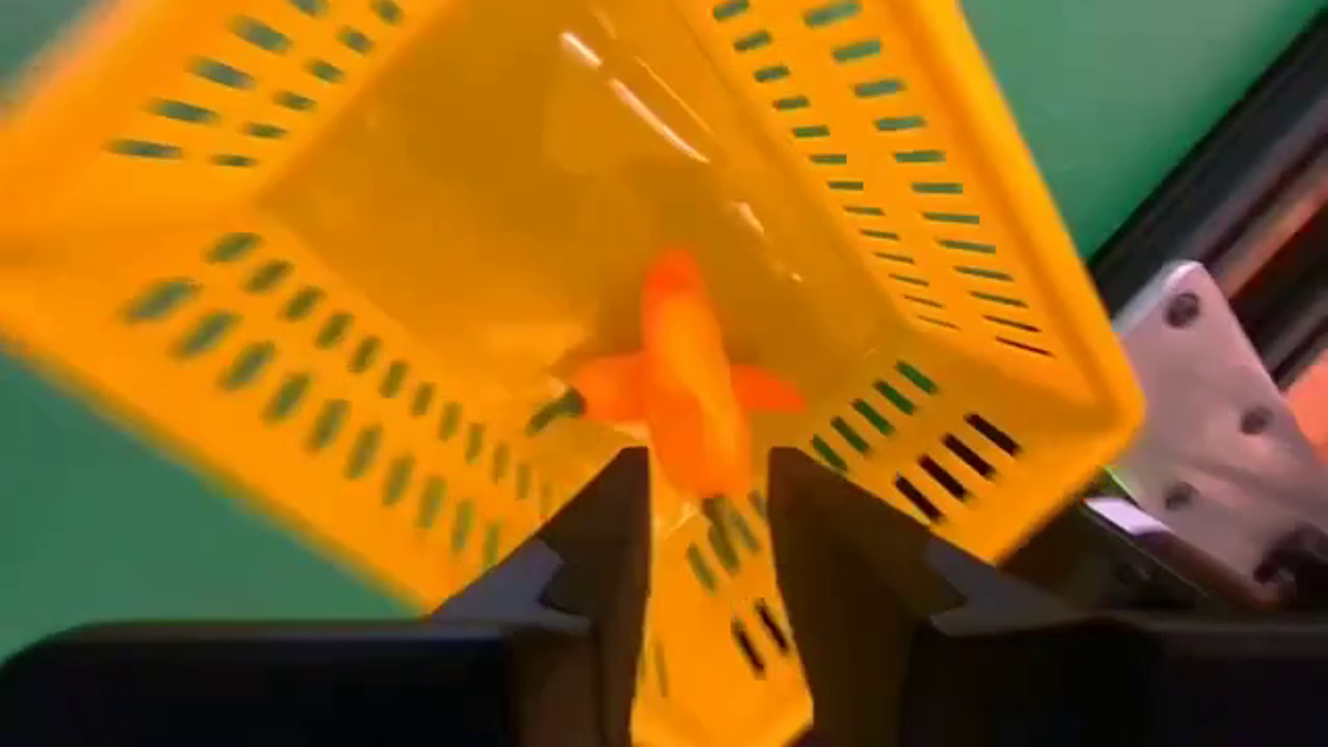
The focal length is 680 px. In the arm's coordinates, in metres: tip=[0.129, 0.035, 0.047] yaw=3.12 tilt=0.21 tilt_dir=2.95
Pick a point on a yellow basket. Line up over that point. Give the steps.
Yellow basket: at (519, 229)
Spot straight below the gripper: (690, 422)
Error right in the picture ~ -0.030 m
Error up in the picture ~ 0.033 m
Picture right, in the arm's axes = (cos(yaw), sin(yaw)) = (cos(3.12), sin(3.12)) = (-1.000, 0.022)
Picture up, in the arm's axes = (-sin(yaw), cos(yaw)) = (-0.022, -1.000)
Move = error right * picture right + error up * picture up = -0.030 * (-1.000, 0.022) + 0.033 * (-0.022, -1.000) = (0.029, -0.034) m
Target = tip + move = (0.129, 0.035) + (0.029, -0.034) = (0.158, 0.001) m
Distance to move = sqrt(0.029**2 + (-0.034)**2) = 0.045 m
Already lined up (within 0.02 m)? 0.045 >= 0.02, so no
